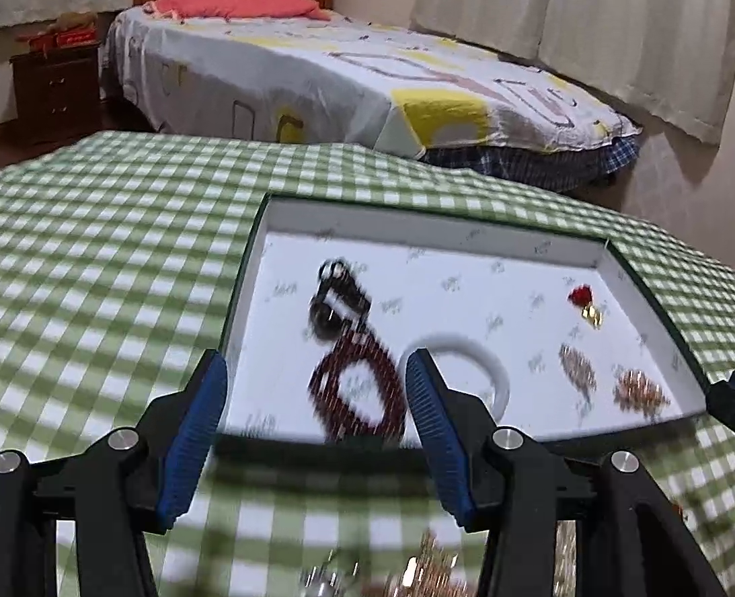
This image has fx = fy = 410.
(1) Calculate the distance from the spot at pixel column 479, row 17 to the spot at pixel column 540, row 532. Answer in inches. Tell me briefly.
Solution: 84 inches or so.
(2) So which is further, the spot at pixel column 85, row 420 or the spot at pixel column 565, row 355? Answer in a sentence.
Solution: The spot at pixel column 565, row 355 lies farther out.
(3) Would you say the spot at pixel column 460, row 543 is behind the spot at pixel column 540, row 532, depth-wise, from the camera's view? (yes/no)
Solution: yes
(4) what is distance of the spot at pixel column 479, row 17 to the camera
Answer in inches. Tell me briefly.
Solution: 64 inches or so.
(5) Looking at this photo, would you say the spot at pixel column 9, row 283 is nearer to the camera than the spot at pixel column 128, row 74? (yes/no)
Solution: yes
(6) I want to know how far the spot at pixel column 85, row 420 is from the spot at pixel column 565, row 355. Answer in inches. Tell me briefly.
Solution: Just about 12 inches.
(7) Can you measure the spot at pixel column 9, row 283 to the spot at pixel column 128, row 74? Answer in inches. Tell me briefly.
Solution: roughly 68 inches
